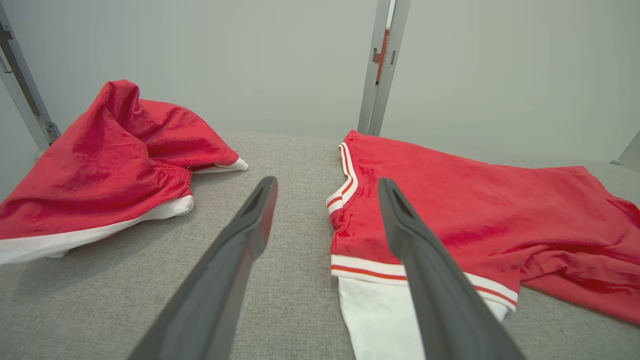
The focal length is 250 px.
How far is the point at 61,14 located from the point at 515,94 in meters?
1.283

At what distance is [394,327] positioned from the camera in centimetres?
17.4

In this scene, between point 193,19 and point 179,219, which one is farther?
point 193,19

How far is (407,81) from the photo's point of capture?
70.1cm

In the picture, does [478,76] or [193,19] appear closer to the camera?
[193,19]

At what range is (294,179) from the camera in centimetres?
32.3

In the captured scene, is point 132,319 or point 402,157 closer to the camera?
point 132,319

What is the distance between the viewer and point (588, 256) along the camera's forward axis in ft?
0.677

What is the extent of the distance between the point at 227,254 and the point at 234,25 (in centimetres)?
70.5

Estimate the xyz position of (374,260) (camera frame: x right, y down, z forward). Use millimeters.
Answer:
(47, 75, 207)

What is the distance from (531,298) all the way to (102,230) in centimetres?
36.8

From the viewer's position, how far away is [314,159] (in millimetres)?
372

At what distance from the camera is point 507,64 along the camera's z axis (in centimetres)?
67.8

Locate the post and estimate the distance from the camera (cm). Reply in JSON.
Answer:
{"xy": [372, 89], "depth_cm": 71.3}

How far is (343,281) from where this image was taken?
19.8 centimetres

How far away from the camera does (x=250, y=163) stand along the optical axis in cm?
35.0

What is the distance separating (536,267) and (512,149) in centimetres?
77.9

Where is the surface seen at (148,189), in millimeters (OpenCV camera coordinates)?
(-157, 16, 220)
